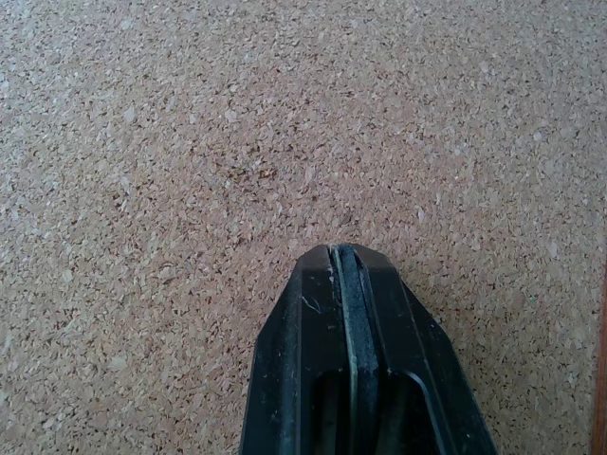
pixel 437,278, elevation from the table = 0.0 centimeters
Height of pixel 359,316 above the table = 3.5 centimeters
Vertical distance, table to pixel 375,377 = 4.0 centimeters
